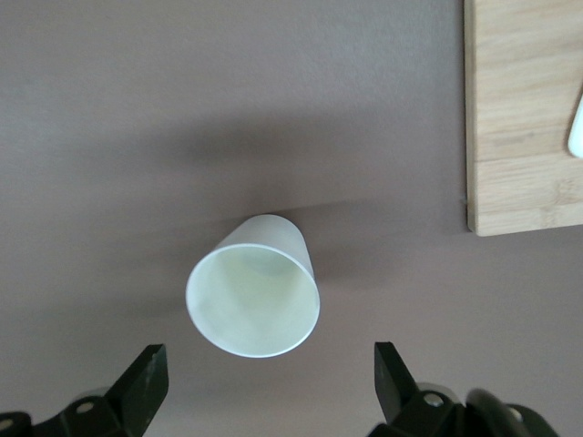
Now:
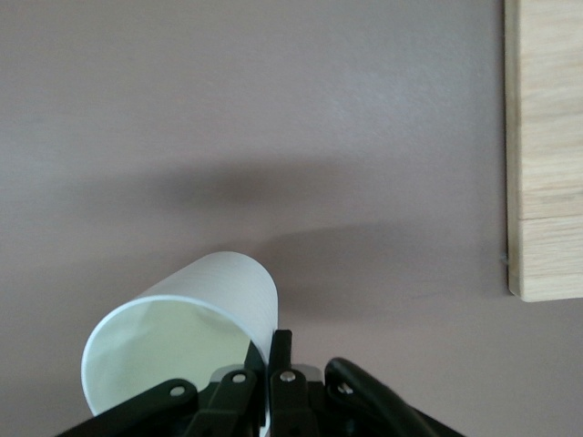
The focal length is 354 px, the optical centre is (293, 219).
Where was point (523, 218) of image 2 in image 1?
[478, 160]
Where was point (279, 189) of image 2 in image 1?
[256, 140]
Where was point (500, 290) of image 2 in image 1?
[459, 227]
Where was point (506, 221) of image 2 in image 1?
[466, 164]
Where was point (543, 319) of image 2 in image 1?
[498, 251]
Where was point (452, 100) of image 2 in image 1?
[414, 49]
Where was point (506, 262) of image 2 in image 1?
[465, 202]
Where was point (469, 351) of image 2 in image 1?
[433, 282]
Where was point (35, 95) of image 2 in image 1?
[22, 56]
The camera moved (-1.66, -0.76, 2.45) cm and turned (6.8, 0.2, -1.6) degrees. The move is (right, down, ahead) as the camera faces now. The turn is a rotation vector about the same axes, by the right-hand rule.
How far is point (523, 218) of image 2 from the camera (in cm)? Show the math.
Match in image 1: (478, 160)
Lens distortion: small
Without the rotation = (478, 160) rotated by (-6.8, -0.2, 1.6) degrees = (475, 208)
Disparity in x = 475 − 523 = -48 px
Pixels from centre = 475 − 293 = 182 px
Depth = (focal length × move right − pixels from centre × move ahead) ÷ disparity = (354 × (-1.66) − 182 × 2.45) ÷ (-48) = (-587.64 − 445.9) ÷ (-48) = -1033.54 ÷ (-48) = 21.5 cm
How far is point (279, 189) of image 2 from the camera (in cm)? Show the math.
Match in image 1: (256, 140)
Lens distortion: small
Without the rotation = (256, 140) rotated by (-6.8, -0.2, 1.6) degrees = (257, 182)
Disparity in x = 257 − 279 = -22 px
Pixels from centre = 257 − 293 = -36 px
Depth = (focal length × move right − pixels from centre × move ahead) ÷ disparity = (354 × (-1.66) − (-36) × 2.45) ÷ (-22) = (-587.64 − (-88.2)) ÷ (-22) = -499.44 ÷ (-22) = 22.7 cm
